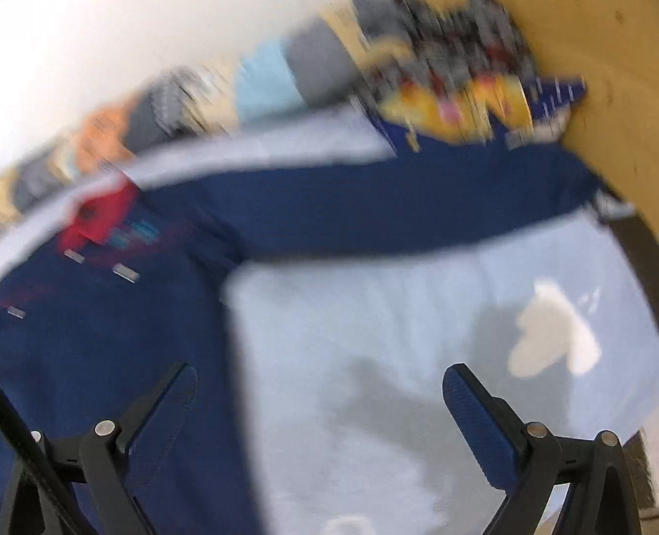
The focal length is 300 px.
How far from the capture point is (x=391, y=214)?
1.077ft

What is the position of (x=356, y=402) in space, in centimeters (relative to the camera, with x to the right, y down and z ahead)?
(2.3, 11.1, 23.0)

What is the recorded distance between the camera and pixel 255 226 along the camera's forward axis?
31.7 centimetres

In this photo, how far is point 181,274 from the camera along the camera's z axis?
306mm

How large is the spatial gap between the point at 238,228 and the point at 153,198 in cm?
21.9

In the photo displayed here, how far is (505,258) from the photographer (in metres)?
0.291

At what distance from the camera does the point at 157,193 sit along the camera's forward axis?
424 millimetres

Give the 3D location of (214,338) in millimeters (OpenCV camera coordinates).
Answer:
(-110, 67, 265)

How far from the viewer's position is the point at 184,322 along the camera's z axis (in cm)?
27.4

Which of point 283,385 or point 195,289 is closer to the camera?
point 283,385

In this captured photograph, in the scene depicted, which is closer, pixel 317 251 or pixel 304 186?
pixel 317 251

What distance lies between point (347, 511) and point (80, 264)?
0.472 metres

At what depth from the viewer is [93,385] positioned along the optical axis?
23.5 centimetres

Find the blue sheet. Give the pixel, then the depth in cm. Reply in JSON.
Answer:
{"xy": [422, 332], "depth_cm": 26.2}

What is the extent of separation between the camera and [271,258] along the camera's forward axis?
0.314 m

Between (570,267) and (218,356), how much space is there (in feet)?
1.315

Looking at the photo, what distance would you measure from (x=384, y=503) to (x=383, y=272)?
0.222m

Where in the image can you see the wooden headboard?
[642, 79]

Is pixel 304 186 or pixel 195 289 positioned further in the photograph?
pixel 304 186
